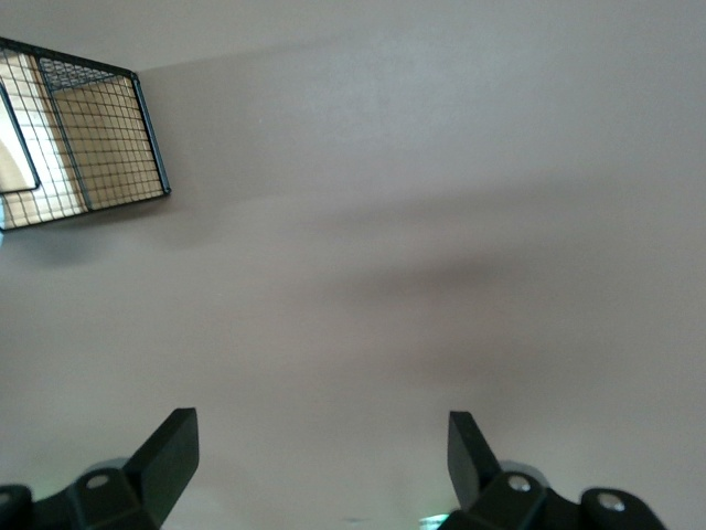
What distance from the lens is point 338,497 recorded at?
0.690m

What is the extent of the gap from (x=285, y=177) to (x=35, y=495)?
2.545ft

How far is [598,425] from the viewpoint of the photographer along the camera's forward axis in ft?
1.931

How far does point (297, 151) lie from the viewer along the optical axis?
53.4 cm

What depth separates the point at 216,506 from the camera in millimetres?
733

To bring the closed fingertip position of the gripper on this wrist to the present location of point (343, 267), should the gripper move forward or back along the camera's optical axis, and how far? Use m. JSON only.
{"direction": "forward", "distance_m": 0.407}

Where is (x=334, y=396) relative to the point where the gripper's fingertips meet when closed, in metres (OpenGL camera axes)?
(-0.020, -0.133, -0.469)

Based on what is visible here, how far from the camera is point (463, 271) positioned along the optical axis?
550 mm

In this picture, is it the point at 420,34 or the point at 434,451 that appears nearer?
the point at 420,34

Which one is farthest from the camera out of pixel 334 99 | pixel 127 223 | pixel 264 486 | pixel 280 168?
pixel 264 486

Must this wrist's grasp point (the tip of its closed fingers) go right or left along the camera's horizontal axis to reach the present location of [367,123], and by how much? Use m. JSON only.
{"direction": "right", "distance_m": 0.025}

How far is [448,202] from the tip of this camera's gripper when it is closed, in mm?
409

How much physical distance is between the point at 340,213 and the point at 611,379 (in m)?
0.423

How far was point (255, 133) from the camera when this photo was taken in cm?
53.5

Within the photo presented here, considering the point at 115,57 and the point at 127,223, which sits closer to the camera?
the point at 115,57

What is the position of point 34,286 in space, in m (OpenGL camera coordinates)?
(-0.494, -0.031, -0.651)

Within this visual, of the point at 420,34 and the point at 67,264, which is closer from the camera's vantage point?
the point at 420,34

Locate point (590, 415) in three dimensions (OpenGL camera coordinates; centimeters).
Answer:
(32.5, -20.6, -58.6)

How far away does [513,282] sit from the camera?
1.789ft

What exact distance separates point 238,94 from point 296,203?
150 millimetres

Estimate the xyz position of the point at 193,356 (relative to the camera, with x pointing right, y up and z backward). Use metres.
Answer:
(-0.246, -0.136, -0.646)

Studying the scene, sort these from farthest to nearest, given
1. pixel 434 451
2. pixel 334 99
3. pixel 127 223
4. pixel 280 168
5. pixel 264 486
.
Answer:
pixel 264 486 → pixel 434 451 → pixel 127 223 → pixel 280 168 → pixel 334 99

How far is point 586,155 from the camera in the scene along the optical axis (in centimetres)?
49.0

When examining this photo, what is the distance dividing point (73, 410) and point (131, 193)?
43.1cm

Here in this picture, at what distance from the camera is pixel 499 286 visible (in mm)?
549

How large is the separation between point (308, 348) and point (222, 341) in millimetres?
131

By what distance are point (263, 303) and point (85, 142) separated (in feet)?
0.965
